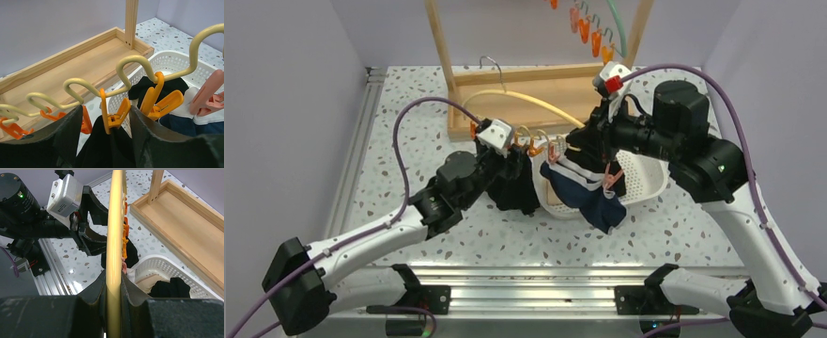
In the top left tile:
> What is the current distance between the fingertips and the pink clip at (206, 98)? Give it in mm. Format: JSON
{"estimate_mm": 95}
